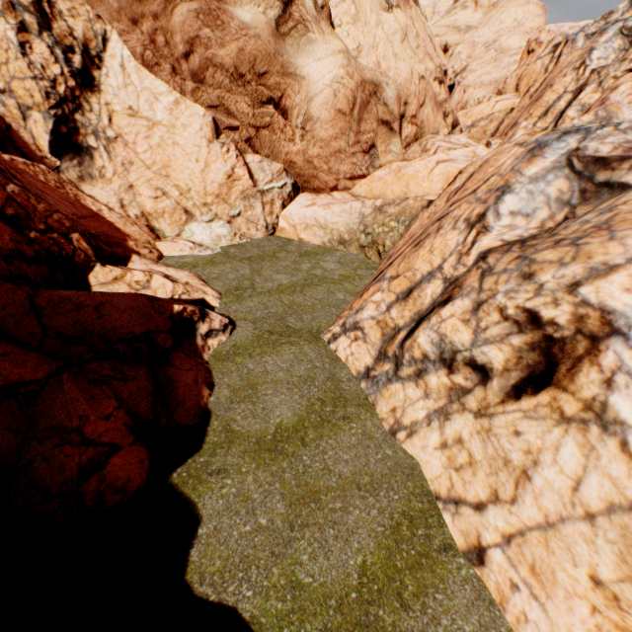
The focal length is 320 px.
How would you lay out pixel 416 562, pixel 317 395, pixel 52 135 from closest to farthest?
pixel 416 562 < pixel 317 395 < pixel 52 135

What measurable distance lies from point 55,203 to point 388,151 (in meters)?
17.8

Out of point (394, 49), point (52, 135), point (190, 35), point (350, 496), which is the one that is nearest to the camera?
point (350, 496)

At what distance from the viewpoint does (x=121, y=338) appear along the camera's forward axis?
746cm

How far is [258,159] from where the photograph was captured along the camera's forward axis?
1789cm

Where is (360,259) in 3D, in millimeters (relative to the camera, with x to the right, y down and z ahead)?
(2284, -2886, 16062)

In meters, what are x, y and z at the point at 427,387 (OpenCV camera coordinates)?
(2.42, 1.56, 6.87)

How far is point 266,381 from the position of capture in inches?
323

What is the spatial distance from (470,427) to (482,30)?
71.1 metres

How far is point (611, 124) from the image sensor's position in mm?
6801

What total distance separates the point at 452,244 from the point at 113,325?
834cm

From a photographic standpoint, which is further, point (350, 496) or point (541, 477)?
point (350, 496)

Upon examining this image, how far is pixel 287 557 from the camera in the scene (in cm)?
507

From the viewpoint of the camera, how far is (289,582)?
480cm

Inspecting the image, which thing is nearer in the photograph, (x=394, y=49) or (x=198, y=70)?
(x=198, y=70)

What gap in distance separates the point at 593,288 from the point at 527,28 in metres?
66.7

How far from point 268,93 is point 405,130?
1063 cm

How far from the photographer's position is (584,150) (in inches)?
266

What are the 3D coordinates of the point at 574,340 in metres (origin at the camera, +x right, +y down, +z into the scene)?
(3.91, 0.37, 4.78)

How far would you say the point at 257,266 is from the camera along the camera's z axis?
14.0 m

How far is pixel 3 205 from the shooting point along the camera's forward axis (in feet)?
27.4

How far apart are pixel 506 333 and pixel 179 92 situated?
1857cm

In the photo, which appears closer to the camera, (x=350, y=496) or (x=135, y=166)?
(x=350, y=496)
